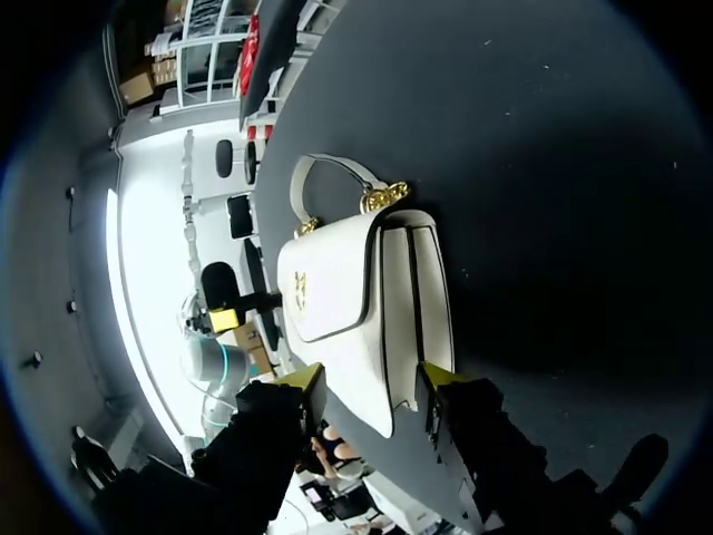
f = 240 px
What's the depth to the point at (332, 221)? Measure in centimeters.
24.2

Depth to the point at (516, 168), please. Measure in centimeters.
8.4

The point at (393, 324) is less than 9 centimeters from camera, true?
no

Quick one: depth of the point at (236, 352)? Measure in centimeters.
45.7

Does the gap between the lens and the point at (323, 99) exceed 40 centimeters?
no

